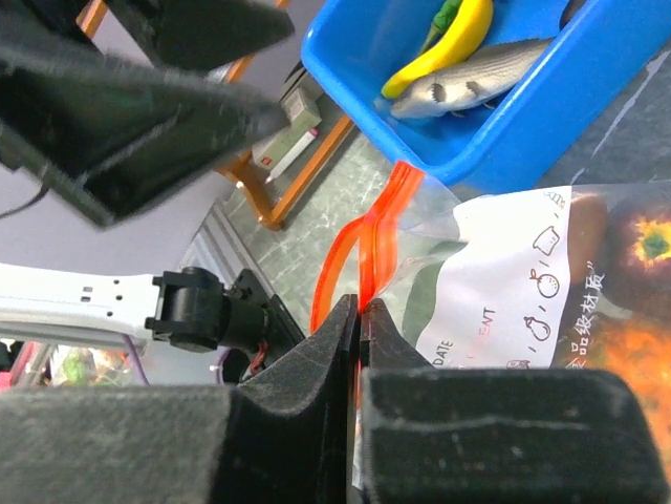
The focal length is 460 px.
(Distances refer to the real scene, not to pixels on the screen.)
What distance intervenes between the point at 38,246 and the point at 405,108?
0.607 meters

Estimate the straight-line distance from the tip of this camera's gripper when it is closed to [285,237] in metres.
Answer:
0.504

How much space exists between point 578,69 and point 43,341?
82.6 centimetres

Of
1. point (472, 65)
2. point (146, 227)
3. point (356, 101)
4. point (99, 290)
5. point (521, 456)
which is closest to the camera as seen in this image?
point (521, 456)

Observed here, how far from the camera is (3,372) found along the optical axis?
1327 mm

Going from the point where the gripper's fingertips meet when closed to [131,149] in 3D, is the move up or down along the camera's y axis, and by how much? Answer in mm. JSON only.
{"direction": "up", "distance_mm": 56}

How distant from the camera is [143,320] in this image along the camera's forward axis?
496 mm

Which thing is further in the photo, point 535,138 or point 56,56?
point 535,138

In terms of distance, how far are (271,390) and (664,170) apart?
363mm

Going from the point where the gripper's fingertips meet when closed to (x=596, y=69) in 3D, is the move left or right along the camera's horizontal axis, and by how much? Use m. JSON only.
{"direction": "right", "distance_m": 0.176}

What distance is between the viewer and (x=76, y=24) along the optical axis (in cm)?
20.7

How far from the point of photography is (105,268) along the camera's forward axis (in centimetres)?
80.7

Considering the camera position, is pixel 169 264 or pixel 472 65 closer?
pixel 472 65

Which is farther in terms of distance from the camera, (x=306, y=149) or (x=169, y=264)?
(x=169, y=264)

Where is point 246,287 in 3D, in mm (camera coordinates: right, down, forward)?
(-125, 50, 666)

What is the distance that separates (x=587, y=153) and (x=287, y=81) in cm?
45.1

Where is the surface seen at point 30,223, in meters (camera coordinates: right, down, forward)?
(-0.449, -0.043, 0.715)

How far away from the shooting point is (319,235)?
0.595 metres

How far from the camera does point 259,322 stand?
0.587 meters

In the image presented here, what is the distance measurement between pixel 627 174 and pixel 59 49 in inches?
14.52

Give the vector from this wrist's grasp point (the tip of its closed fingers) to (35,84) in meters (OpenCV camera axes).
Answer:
(-0.105, -0.072, 0.006)

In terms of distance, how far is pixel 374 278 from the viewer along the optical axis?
131mm

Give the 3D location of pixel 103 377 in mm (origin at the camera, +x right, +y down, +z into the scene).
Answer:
(-428, 232, 884)

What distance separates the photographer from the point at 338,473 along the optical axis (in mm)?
69

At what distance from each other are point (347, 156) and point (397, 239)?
469mm

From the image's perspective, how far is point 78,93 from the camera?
159 mm

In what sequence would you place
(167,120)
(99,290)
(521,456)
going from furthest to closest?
1. (99,290)
2. (167,120)
3. (521,456)
